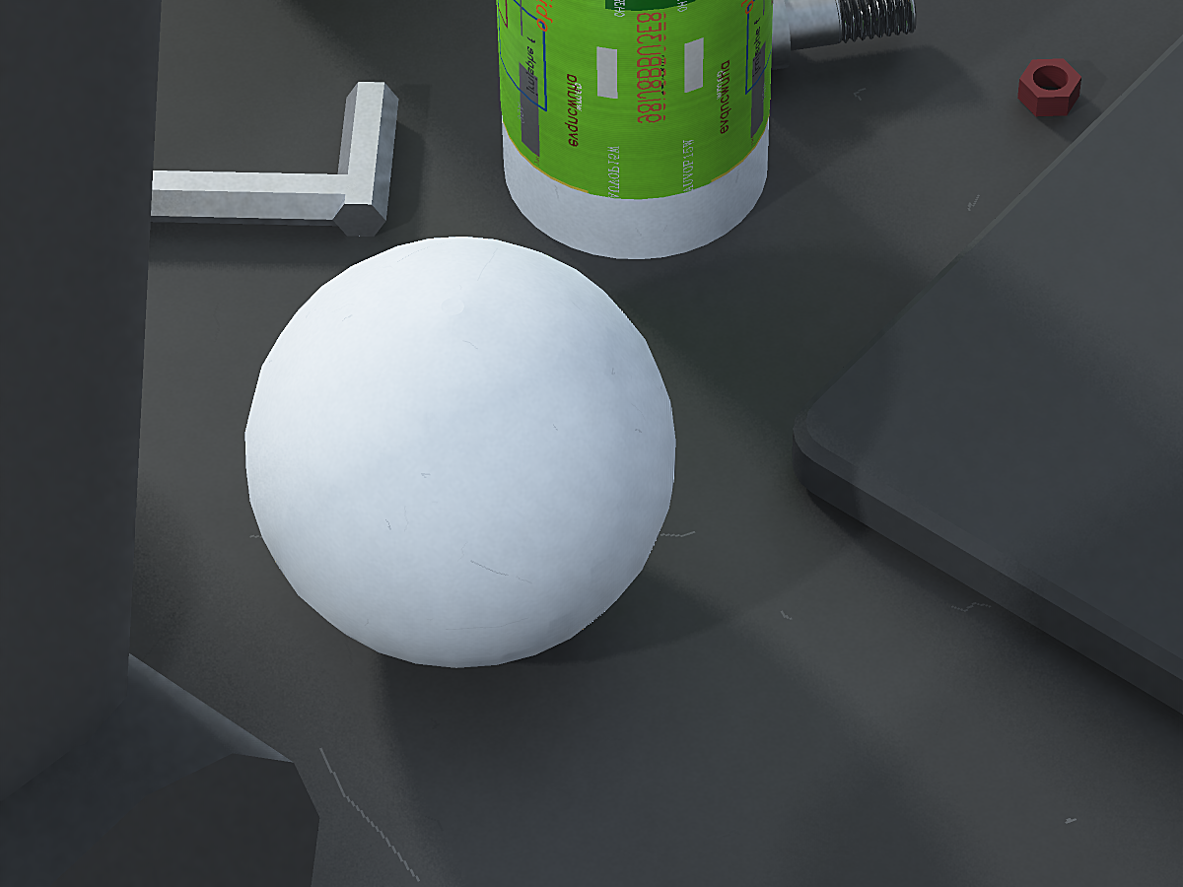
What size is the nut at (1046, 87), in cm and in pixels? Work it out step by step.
Physical size ≈ 1.1 cm
Edge pixels: (1018, 87), (1079, 87)
Apparent size = 1079 − 1018 = 61 px
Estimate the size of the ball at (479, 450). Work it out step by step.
Physical size ≈ 6.5 cm
Edge pixels: (247, 467), (675, 436)
Apparent size = √((675 − 247)² + (467 − 436)²) = 429 px
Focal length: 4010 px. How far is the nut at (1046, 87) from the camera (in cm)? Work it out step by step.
Distance = focal length × physical size ÷ apparent size = 4010 × 1.1 ÷ 61 = 72.3 cm
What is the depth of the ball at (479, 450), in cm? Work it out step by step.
Distance = focal length × physical size ÷ apparent size = 4010 × 6.5 ÷ 429 = 60.8 cm
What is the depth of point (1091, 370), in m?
0.659
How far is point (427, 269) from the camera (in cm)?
60.2
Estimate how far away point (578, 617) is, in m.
0.609
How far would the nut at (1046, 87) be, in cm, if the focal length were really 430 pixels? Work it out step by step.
Distance = focal length × physical size ÷ apparent size = 430 × 1.1 ÷ 61 = 7.8 cm
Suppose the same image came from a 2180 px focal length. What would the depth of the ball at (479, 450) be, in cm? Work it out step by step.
Distance = focal length × physical size ÷ apparent size = 2180 × 6.5 ÷ 429 = 33.0 cm
